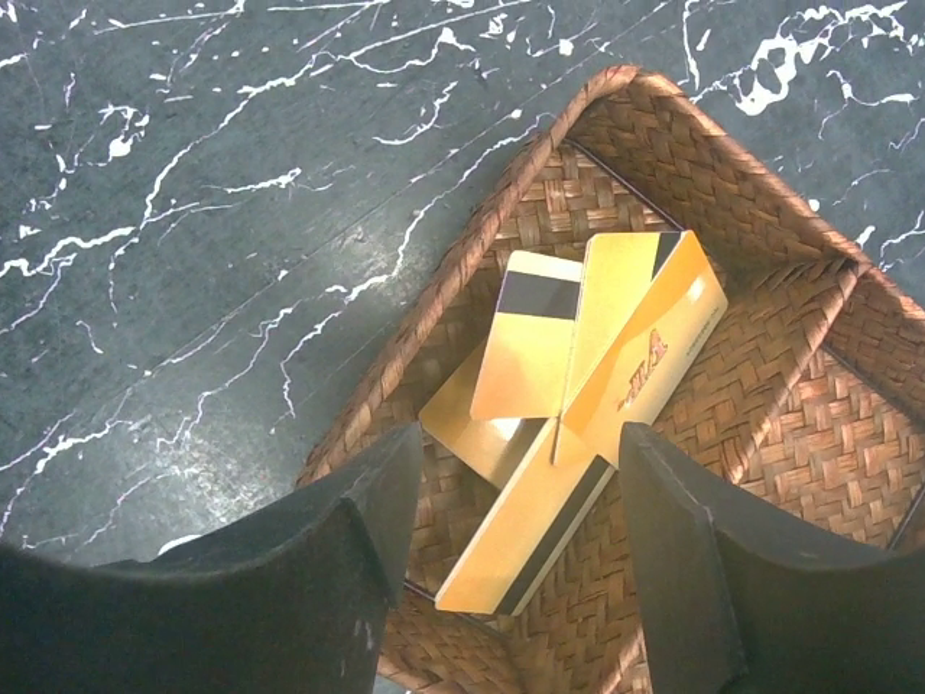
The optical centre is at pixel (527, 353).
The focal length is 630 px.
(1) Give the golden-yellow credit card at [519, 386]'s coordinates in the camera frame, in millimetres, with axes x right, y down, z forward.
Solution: [-2, 11, 201]
